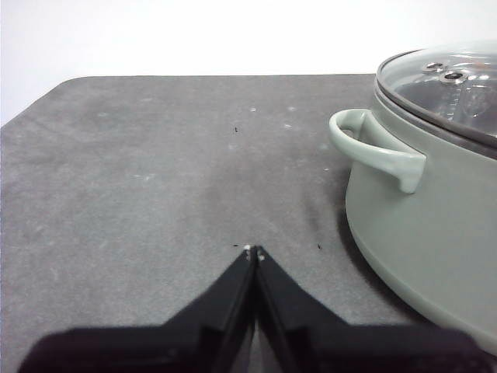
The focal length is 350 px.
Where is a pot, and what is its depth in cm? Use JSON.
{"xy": [422, 196], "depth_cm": 20.0}
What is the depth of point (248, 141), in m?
0.480
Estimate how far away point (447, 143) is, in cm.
18.0
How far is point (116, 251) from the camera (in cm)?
29.9
